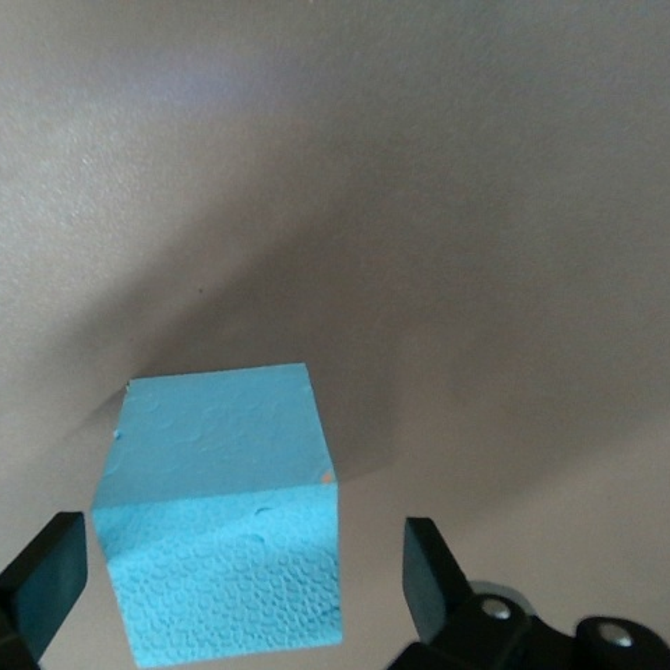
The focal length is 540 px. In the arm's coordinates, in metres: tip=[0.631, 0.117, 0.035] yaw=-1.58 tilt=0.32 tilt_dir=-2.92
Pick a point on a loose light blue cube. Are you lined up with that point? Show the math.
Loose light blue cube: pixel (221, 524)
Going straight down, the gripper lands at: (245, 545)
Gap right in the image ≈ -0.005 m
Gap up in the image ≈ 0.031 m
Image right, in the arm's axes = (cos(yaw), sin(yaw)) = (cos(-1.58), sin(-1.58)) = (-0.009, -1.000)
Image up, in the arm's axes = (-sin(yaw), cos(yaw)) = (1.000, -0.009)
Move = gap right · image right + gap up · image up = -0.005 · (-0.009, -1.000) + 0.031 · (1.000, -0.009) = (0.031, 0.005) m
Target = tip + move = (0.631, 0.117) + (0.031, 0.005) = (0.662, 0.122) m
Length of the move = √(0.031² + 0.005²) = 0.031 m
Lined up (within 0.02 m)? 0.031 ≥ 0.02, so no
